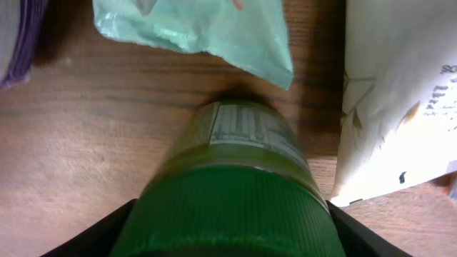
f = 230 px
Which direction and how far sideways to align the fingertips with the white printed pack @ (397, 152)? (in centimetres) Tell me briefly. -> Close to 6.8 cm right.
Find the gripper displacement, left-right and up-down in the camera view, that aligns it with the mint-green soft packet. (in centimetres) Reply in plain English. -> 0.2 cm right and 6.9 cm up in the end effector's frame.
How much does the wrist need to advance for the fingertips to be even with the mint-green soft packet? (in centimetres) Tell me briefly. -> Something like 0.7 cm.
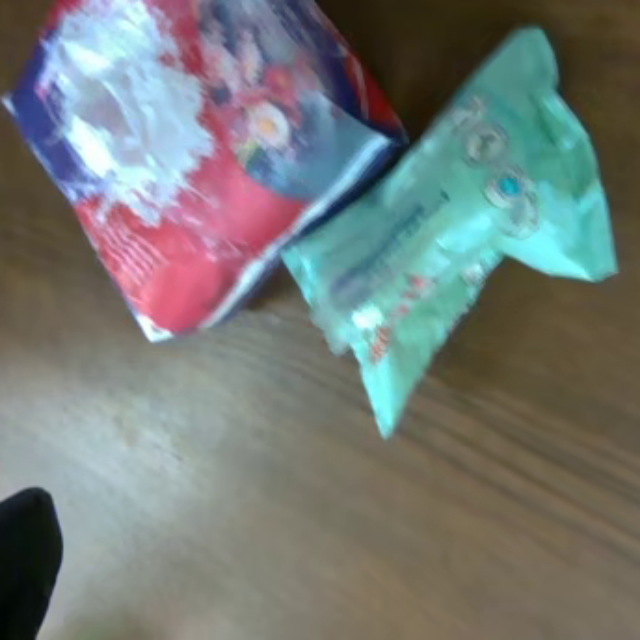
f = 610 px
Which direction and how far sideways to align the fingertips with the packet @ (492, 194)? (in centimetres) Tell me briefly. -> Close to 3.7 cm right.
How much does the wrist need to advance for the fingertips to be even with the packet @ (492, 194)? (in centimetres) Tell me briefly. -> Something like 9.3 cm.
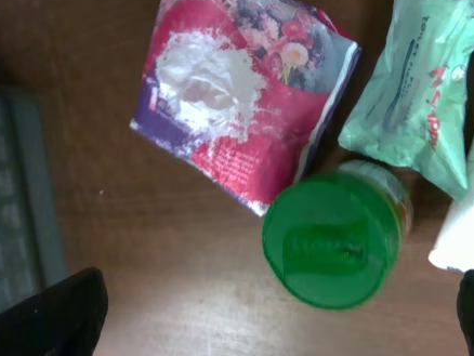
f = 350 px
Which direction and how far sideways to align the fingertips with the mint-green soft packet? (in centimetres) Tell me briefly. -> Close to 8.4 cm right.
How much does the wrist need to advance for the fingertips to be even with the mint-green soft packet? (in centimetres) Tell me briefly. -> Something like 10.5 cm.
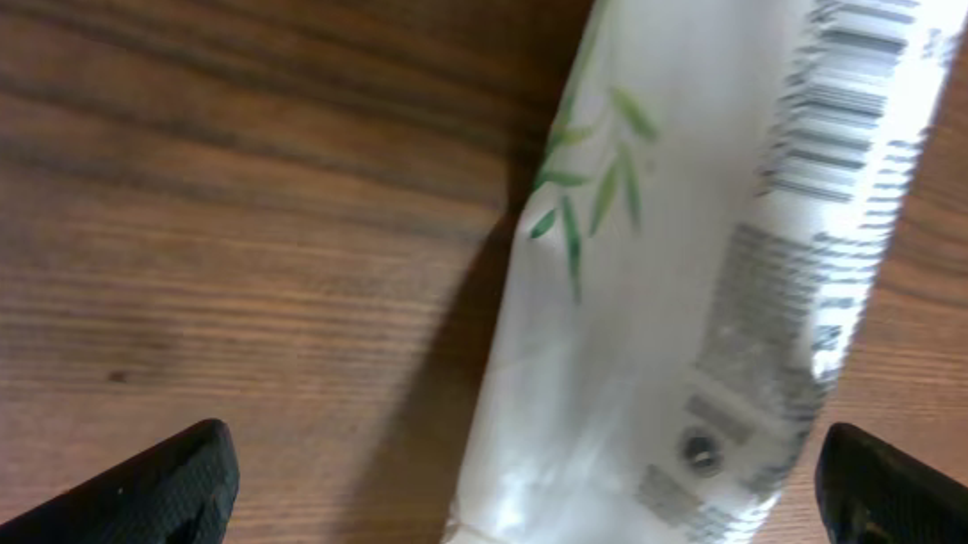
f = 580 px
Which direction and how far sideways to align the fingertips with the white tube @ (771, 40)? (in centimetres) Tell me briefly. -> Close to 3.2 cm right.
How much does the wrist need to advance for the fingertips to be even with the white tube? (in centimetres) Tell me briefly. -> Something like 0.6 cm.
